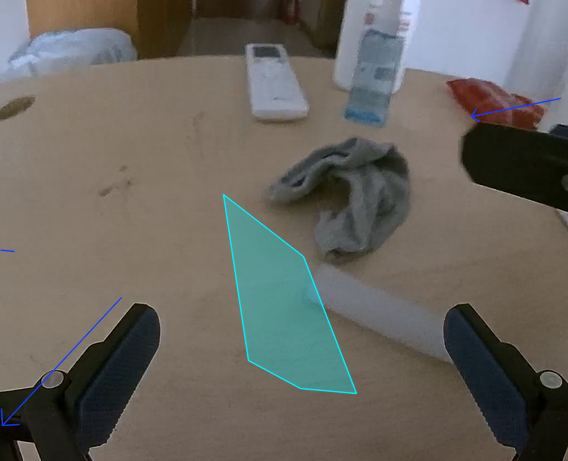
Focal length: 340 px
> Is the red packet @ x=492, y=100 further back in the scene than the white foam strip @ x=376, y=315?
yes
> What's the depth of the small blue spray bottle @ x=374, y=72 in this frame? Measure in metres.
0.265 m from the camera.
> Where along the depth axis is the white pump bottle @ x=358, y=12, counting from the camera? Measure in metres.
About 0.277 m.
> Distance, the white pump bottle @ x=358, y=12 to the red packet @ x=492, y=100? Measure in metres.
Estimated: 0.186 m.
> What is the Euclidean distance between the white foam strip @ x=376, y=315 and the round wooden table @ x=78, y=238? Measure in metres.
Estimated: 0.176 m.
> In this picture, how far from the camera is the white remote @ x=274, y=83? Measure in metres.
That's 0.300 m.
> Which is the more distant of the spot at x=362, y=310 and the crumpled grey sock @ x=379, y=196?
the crumpled grey sock @ x=379, y=196
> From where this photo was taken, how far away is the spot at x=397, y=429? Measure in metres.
Estimated at 0.125 m.
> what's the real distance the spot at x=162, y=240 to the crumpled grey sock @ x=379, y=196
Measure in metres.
Straight line: 0.128 m.
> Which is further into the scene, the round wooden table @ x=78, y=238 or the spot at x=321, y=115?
The spot at x=321, y=115 sits farther back.
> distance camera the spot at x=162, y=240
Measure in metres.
It's 0.186 m away.
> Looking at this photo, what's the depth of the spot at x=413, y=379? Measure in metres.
The spot at x=413, y=379 sits about 0.141 m away.
